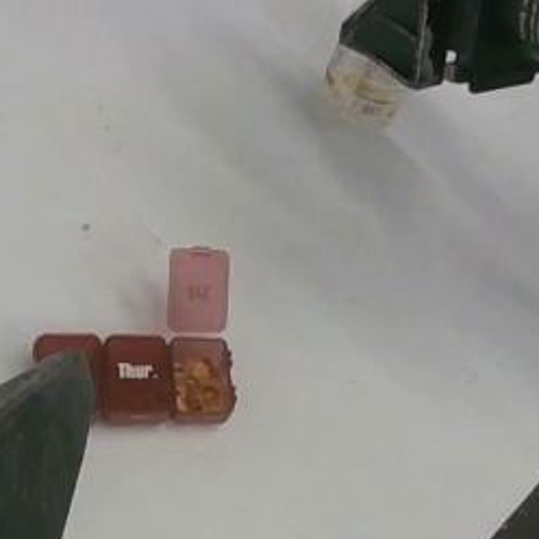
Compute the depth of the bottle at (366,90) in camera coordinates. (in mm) 494 mm
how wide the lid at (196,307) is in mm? 26 mm
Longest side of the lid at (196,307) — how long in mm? 38 mm
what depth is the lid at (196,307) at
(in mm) 393 mm
